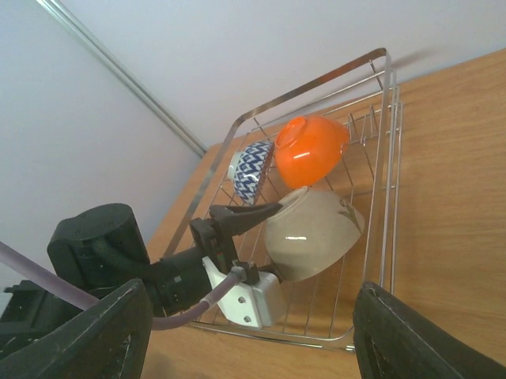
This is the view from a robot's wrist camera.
- Assuming the beige bowl at (317, 227) stays put, should the dish rack at (317, 320) be carried down or up in the picture to reach it?
- Up
- Horizontally in the image, which side of the gripper is the orange bowl at (311, 144) on?
- Right
- left or right: gripper position relative to the dish rack at (317, 320) in the image?
- Left
- To avoid a collision with the beige bowl at (317, 227), should the gripper sidestep left or right?
- Left
